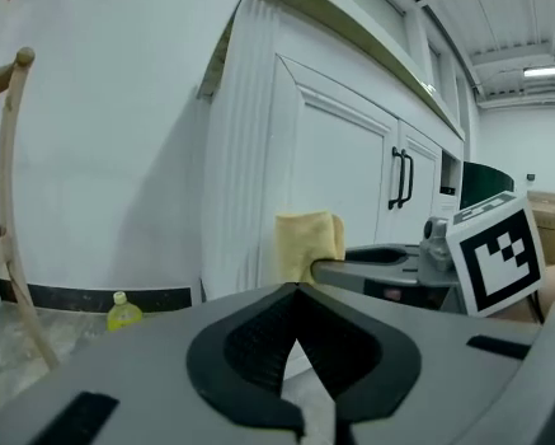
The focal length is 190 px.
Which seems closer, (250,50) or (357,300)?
(357,300)

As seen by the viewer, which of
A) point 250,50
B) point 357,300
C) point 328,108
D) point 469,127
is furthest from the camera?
point 469,127

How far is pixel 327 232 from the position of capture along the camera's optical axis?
0.181 meters

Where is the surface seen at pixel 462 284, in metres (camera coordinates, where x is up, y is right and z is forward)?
(-0.046, 0.117, 0.092)

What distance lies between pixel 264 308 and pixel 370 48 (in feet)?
1.285

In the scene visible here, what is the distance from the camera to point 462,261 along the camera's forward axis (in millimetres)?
93

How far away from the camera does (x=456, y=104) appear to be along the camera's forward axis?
1.665 m

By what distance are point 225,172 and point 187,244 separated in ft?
1.771

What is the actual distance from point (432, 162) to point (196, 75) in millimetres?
804

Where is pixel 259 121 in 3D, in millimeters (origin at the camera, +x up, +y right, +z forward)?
(107, -21, 186)

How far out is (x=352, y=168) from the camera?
0.896ft

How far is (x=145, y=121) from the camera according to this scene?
1.605 feet

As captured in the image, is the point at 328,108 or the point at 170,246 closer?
the point at 328,108

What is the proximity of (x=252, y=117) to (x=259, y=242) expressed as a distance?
5.41 inches

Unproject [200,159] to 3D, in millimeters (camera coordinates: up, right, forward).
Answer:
(198, -257, 585)

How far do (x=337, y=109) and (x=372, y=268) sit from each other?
0.704ft

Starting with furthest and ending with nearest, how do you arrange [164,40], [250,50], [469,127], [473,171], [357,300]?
[469,127]
[473,171]
[164,40]
[250,50]
[357,300]

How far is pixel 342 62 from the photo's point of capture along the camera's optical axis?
21.6cm

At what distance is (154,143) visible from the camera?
0.519 metres

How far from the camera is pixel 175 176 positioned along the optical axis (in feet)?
1.880

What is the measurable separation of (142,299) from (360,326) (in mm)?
778

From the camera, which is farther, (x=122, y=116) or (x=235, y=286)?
(x=122, y=116)

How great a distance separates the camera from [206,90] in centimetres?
44.7
